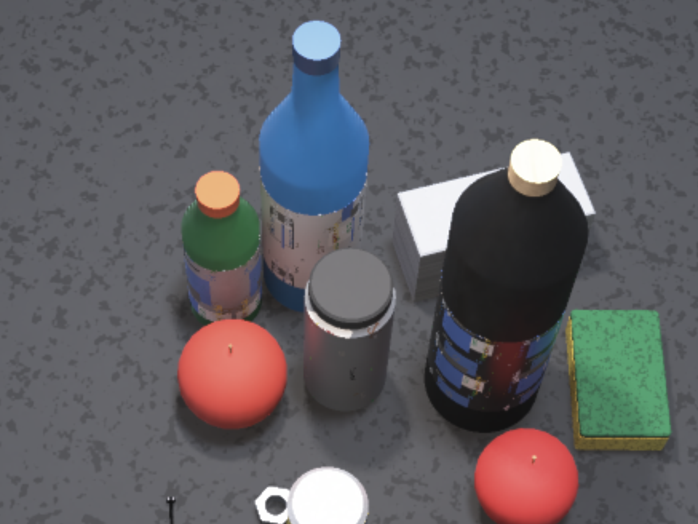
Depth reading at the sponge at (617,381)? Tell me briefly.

Roughly 46.9 in.

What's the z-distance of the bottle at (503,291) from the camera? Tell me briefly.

About 39.5 in from the camera.

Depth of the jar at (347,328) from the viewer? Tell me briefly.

Depth: 42.6 in.

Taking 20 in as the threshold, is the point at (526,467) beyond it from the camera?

yes

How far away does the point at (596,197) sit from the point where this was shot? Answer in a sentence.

I'd estimate 51.4 in.

